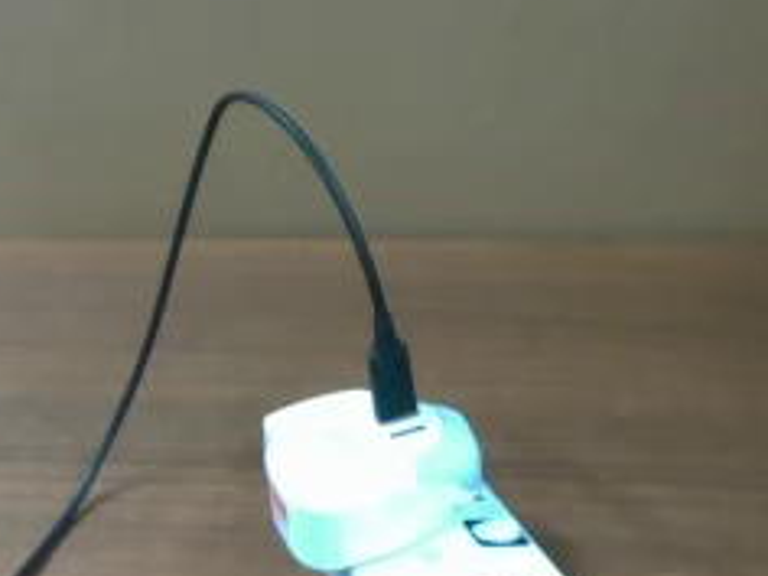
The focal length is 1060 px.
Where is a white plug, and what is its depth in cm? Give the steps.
Location: (372, 483)
Edge pixels: (272, 503), (472, 436)
Size in pixels = √((472 - 272)² + (503 - 436)²) = 211 px
Physical size ≈ 6.9 cm
Distance = focal length · physical size / size in pixels = 1060 · 6.9 / 211 = 34.7 cm
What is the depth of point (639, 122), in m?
0.62
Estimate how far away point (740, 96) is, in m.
0.61
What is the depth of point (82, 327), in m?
0.55
